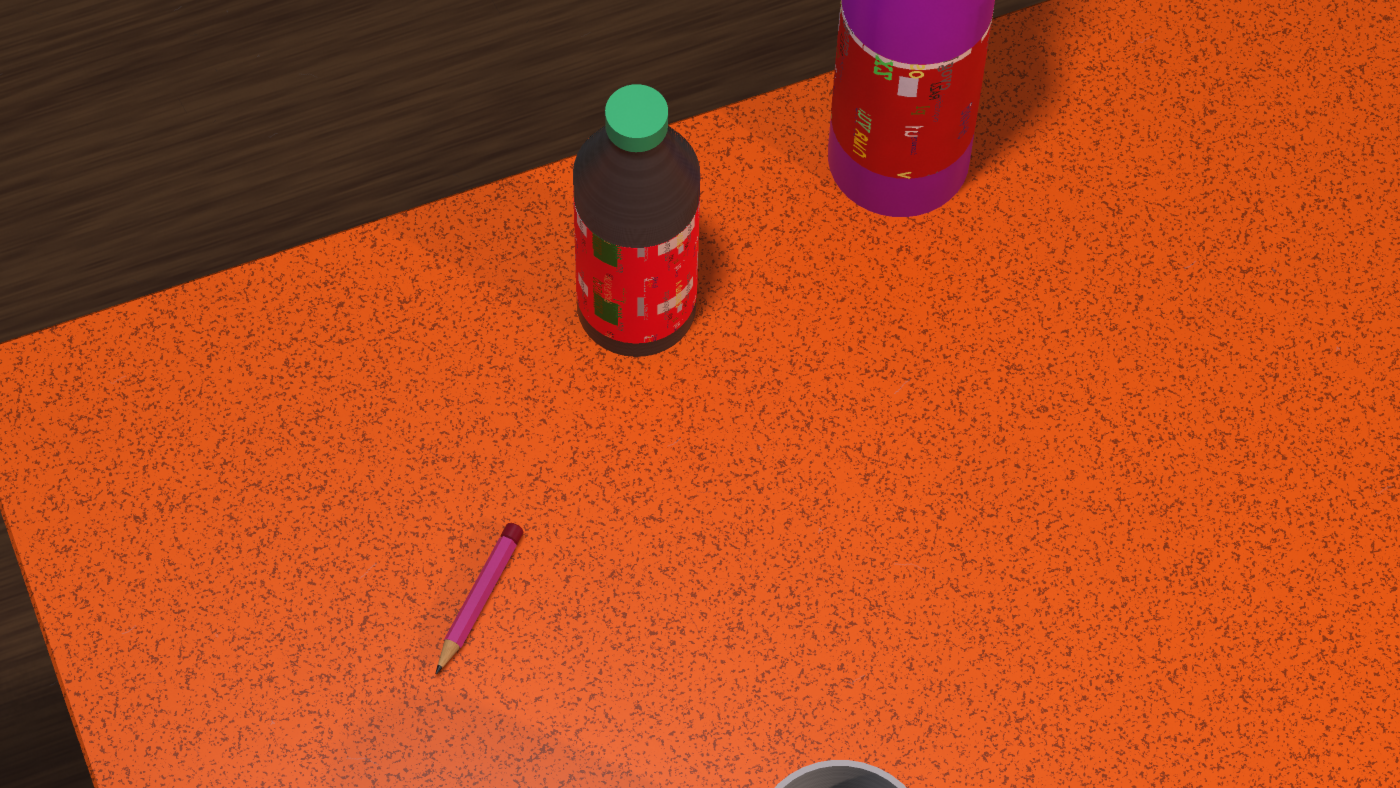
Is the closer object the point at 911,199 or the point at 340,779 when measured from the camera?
the point at 340,779

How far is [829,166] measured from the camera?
1.974 m

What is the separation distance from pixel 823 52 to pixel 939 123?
0.999 metres

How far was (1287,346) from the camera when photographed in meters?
1.929

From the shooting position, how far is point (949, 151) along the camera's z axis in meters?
1.915

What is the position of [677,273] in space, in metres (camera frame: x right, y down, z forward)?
(-0.011, -0.060, 1.857)

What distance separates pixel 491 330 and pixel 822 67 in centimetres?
98.7

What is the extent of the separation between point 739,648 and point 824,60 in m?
1.096

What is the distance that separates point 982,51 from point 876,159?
0.309 feet

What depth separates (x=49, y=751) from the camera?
2.597 meters

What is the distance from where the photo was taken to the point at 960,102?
6.153 ft

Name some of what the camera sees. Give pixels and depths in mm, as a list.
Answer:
- pencil [480, 592]: 1848 mm

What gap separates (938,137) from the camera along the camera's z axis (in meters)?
1.895

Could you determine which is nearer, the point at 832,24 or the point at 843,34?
the point at 843,34

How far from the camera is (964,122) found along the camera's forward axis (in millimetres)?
1900

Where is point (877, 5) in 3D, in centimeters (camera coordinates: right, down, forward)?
(8.6, -18.8, 179.7)

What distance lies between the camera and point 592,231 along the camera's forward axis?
1.822 metres
